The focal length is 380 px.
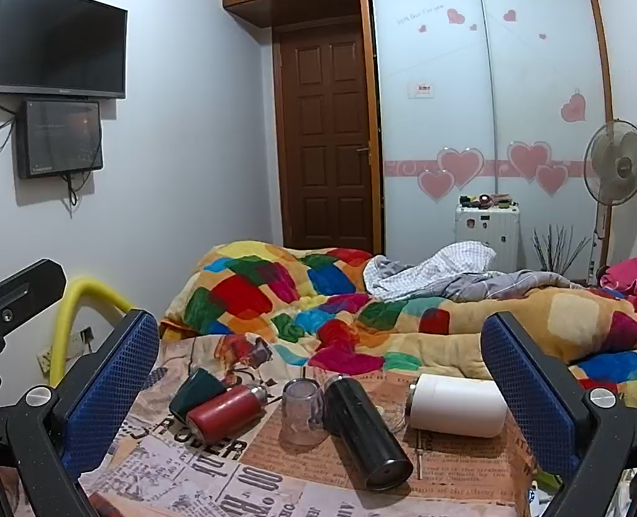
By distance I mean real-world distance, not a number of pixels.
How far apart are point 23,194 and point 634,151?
8.766 ft

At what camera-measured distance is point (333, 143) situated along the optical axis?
2.980 m

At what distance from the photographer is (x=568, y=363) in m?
0.708

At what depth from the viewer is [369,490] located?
1.389 feet

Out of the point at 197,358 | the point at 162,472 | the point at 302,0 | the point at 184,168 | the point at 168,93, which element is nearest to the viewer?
the point at 162,472

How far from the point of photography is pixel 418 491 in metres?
0.410

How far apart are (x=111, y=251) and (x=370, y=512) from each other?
5.252 feet

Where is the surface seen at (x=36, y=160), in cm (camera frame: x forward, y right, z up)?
(108.6, -102.3, 32.0)

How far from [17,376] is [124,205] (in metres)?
0.951

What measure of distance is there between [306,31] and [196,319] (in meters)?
2.705

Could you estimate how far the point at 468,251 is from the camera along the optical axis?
1268 millimetres

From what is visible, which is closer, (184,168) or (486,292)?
(486,292)

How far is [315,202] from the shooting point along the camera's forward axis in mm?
3171

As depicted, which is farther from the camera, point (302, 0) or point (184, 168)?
point (302, 0)

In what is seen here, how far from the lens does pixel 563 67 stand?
5.793 feet

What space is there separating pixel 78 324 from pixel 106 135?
85.4 cm

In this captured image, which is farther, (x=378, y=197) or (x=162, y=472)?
(x=378, y=197)

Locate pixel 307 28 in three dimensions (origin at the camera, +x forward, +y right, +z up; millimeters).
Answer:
(2776, -92, 1887)

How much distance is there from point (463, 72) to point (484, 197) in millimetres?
777

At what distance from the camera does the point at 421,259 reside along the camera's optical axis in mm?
2393

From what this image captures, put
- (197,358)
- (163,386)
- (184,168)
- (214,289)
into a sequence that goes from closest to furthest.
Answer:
(163,386) → (197,358) → (214,289) → (184,168)

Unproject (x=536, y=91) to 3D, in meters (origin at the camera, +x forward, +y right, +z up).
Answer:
(1.878, 1.318, 0.956)

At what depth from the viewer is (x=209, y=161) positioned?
7.750ft
